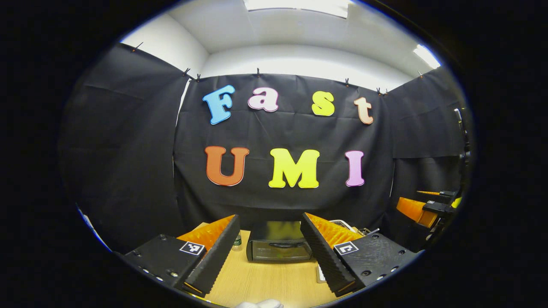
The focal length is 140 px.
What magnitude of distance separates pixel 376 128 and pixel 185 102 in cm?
164.4

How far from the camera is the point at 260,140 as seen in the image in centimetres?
93.9

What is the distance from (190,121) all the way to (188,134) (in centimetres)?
11.7

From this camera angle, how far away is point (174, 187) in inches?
32.99

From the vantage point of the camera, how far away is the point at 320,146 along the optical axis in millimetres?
945

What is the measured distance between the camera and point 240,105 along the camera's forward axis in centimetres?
95.1

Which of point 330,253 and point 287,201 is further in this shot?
point 287,201

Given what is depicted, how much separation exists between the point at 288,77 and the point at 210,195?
1245 mm

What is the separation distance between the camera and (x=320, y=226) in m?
0.107

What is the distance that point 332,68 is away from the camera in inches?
40.37

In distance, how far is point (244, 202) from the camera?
89.5 cm

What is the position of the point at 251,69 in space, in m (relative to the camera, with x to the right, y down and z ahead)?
(-0.195, -0.930, 1.018)

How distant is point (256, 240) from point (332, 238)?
487mm

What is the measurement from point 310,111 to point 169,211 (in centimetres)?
141.3

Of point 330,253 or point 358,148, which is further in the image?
point 358,148

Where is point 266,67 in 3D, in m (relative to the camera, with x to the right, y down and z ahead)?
(-0.055, -0.946, 1.016)

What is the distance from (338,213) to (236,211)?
2.483 feet

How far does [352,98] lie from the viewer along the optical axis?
0.970 metres

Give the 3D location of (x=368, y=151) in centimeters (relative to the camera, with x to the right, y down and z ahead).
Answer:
(75.2, -4.9, 88.0)

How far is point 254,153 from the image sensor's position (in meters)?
0.932
